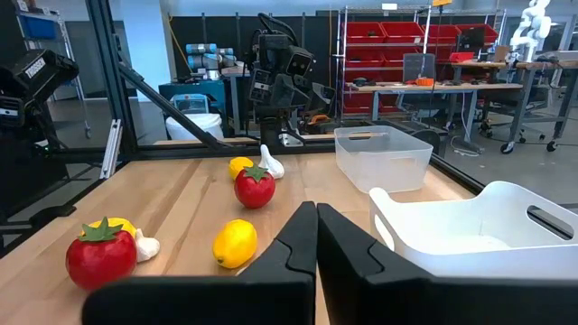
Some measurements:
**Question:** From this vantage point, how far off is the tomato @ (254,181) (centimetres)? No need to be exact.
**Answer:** 47

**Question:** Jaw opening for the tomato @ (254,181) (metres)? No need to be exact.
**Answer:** 0.06

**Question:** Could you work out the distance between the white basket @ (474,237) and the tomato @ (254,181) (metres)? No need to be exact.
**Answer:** 0.32

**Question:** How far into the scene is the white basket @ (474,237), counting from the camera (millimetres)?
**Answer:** 384

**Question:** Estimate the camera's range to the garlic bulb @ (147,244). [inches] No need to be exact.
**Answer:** 15

